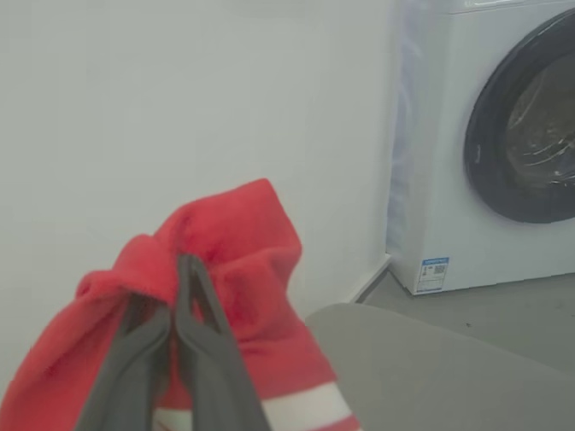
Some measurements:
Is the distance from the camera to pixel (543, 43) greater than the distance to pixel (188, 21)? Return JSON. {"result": true}
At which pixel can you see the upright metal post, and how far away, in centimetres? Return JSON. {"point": null, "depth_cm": null}
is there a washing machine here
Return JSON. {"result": true}
